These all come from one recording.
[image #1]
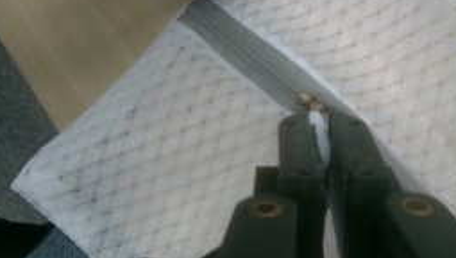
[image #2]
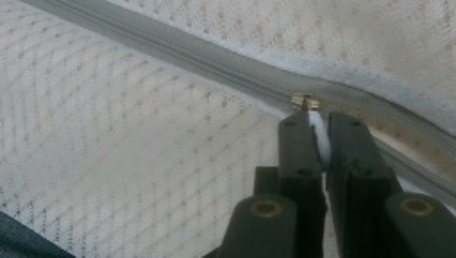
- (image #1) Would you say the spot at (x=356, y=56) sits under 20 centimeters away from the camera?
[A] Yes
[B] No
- [A]
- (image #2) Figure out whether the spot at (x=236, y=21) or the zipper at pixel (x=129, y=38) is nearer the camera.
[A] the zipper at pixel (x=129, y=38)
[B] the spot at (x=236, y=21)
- [B]
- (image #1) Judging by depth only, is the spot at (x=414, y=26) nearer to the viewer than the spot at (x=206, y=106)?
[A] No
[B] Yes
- [B]
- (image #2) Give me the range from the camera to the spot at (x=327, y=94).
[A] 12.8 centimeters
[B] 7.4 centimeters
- [A]
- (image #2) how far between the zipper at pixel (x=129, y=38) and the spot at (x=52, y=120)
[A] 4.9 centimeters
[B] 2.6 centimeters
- [A]
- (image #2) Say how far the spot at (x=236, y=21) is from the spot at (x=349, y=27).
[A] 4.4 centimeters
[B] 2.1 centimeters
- [A]
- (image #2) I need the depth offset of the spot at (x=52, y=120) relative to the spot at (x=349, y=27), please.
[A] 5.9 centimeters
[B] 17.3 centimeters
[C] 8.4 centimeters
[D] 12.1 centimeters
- [A]
